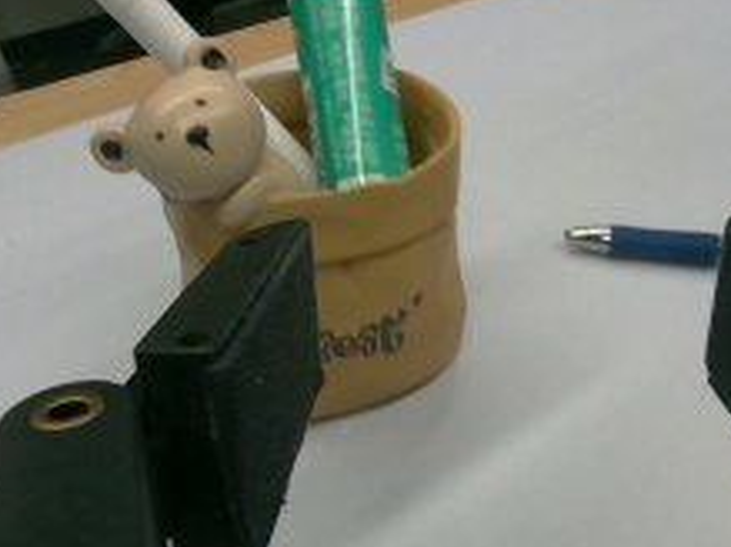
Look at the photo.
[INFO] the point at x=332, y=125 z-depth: 0.188 meters.
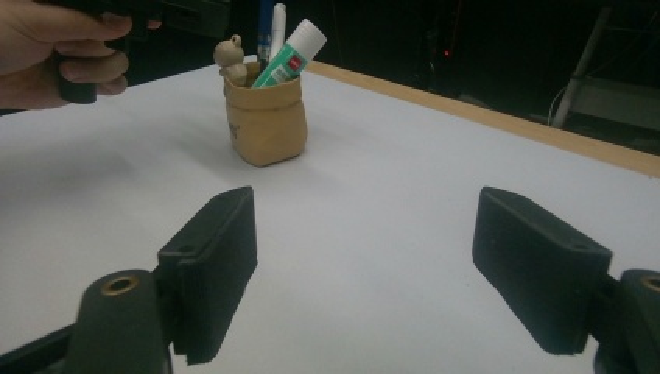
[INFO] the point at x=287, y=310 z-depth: 0.198 meters.
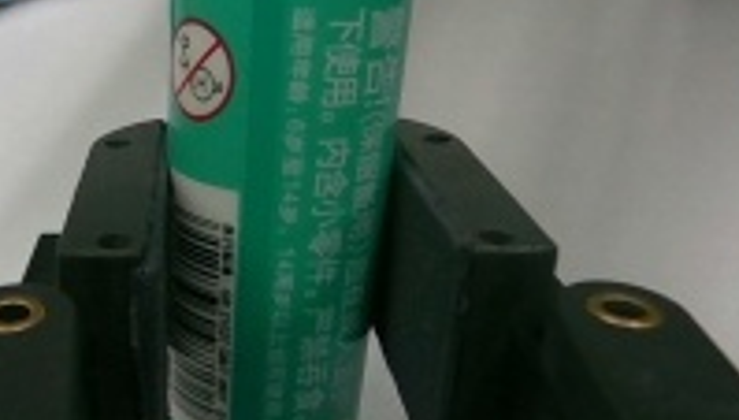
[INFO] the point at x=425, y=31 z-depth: 0.193 meters.
